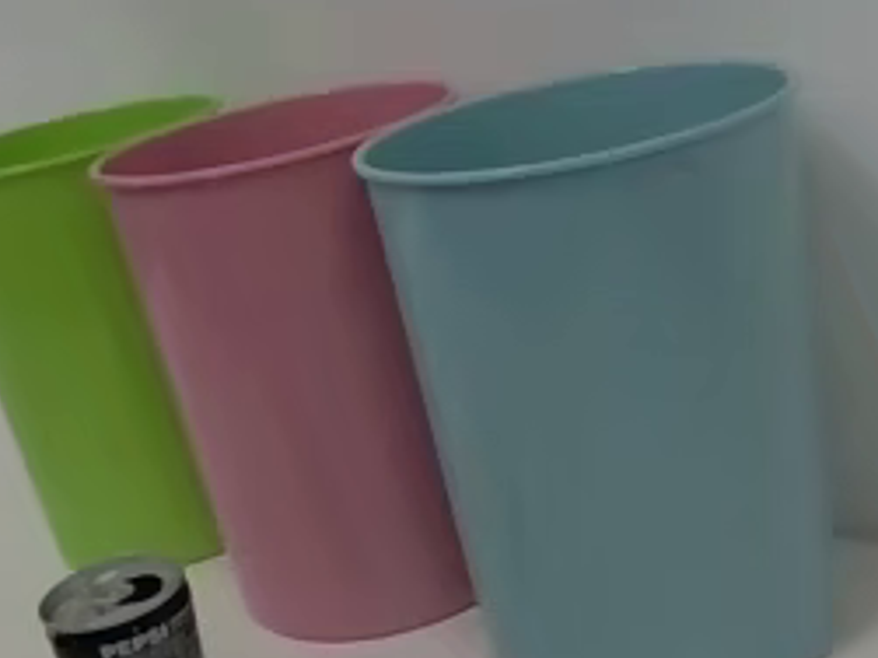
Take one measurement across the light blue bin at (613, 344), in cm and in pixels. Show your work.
True size ≈ 14.3 cm
Opposite edges: (432, 421), (814, 378)
Size in pixels = √((814 − 432)² + (421 − 378)²) = 384 px
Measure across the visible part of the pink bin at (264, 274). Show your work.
True size ≈ 26.7 cm
Opposite edges: (266, 102), (398, 628)
Size in pixels = √((398 − 266)² + (628 − 102)²) = 542 px
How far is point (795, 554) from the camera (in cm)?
52.3
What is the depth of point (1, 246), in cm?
65.9
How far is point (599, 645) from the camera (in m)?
0.52
